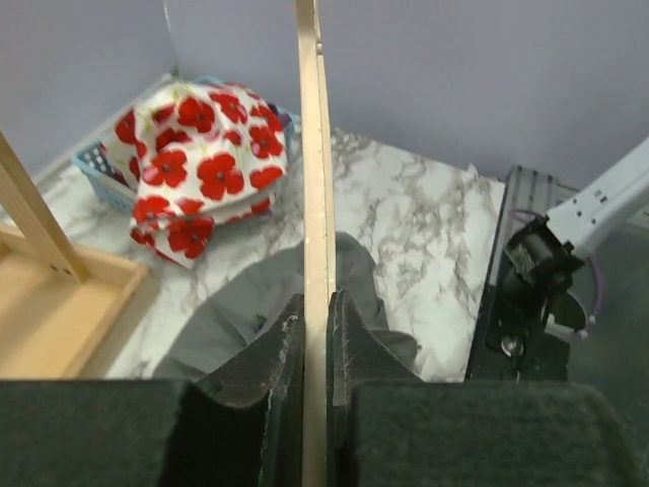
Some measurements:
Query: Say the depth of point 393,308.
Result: About 0.62 m.
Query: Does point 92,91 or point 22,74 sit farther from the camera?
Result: That's point 92,91.
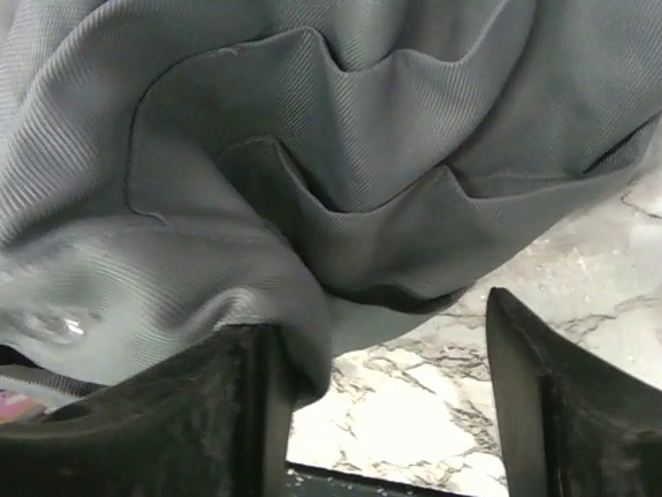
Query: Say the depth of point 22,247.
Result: About 0.13 m.
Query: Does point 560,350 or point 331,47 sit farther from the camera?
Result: That's point 331,47.
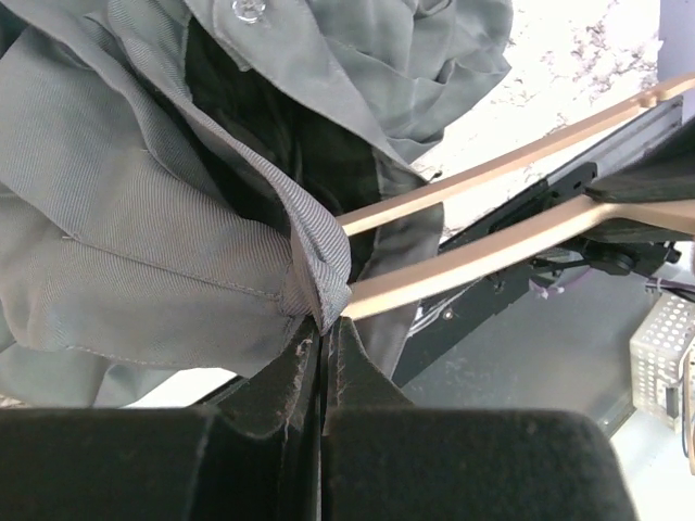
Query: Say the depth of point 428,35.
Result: About 0.33 m.
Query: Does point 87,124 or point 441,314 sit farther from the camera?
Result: That's point 441,314.
